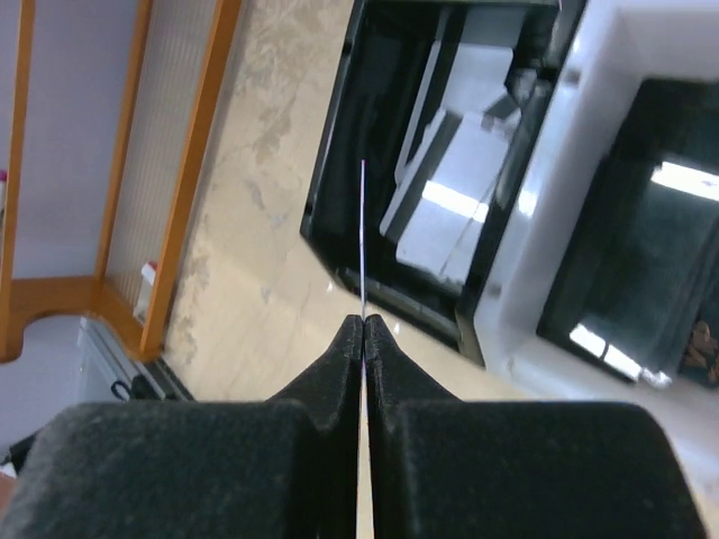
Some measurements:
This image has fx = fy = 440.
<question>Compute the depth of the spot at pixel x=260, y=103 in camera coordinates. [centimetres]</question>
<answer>Seen from the camera, the spot at pixel x=260, y=103 lies at a depth of 41 cm.</answer>
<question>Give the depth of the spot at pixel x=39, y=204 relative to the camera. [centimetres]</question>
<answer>The spot at pixel x=39, y=204 appears at a camera distance of 53 cm.</answer>
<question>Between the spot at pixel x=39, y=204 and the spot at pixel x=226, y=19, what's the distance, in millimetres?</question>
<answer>The spot at pixel x=39, y=204 and the spot at pixel x=226, y=19 sit about 340 mm from each other.</answer>
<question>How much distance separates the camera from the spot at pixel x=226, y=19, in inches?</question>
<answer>Along the camera's viewing axis, the spot at pixel x=226, y=19 is 16 in out.</answer>
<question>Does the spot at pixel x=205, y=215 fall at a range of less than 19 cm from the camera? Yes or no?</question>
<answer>no</answer>
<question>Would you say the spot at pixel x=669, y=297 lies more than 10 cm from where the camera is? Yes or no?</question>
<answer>yes</answer>
